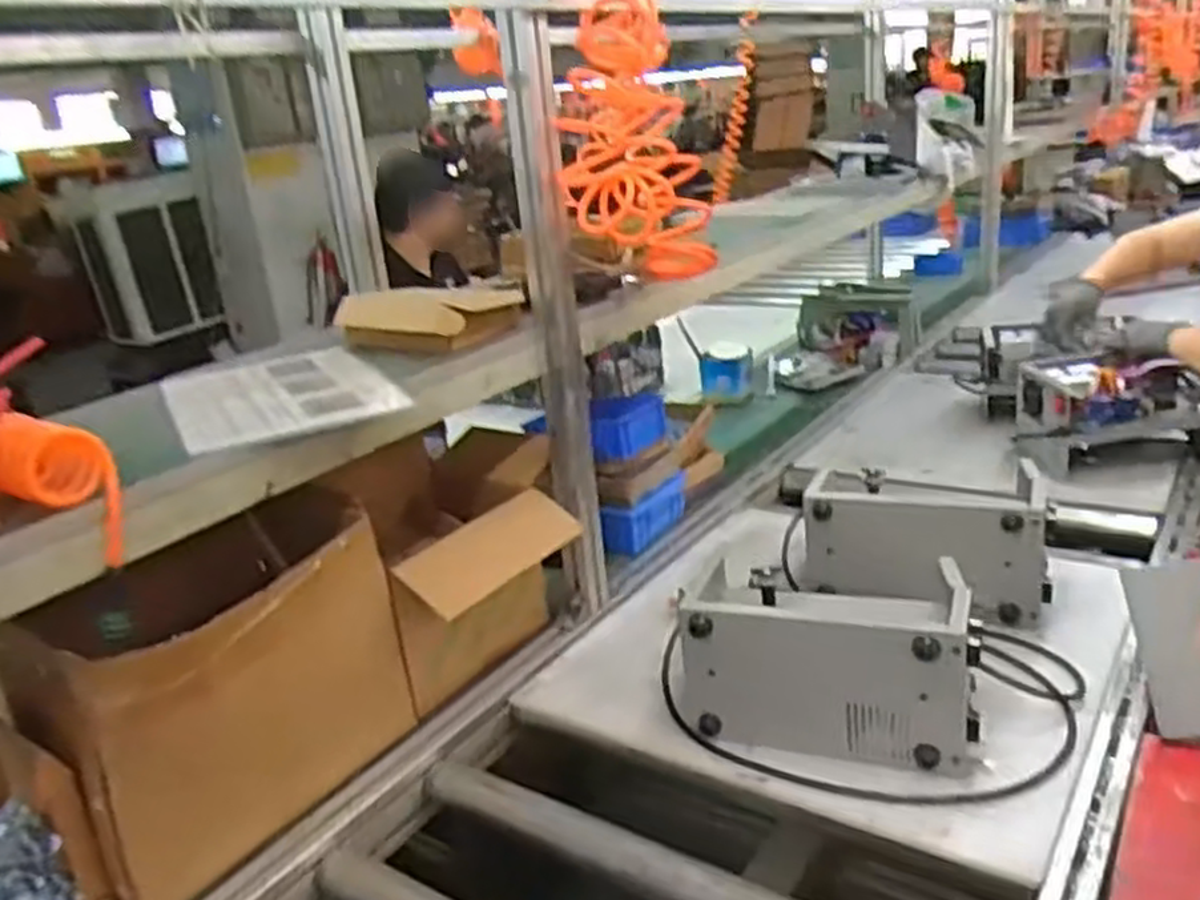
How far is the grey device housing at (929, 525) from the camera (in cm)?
118.0
